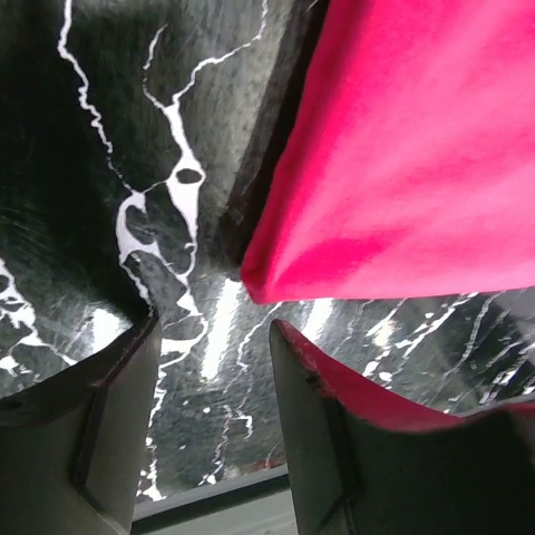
Give the depth of the pink cloth located at (422, 181) relative to the camera. Measure in cm.
13.1 cm
Sideways adjustment for the pink cloth located at (422, 181) in cm?
6.4 cm right
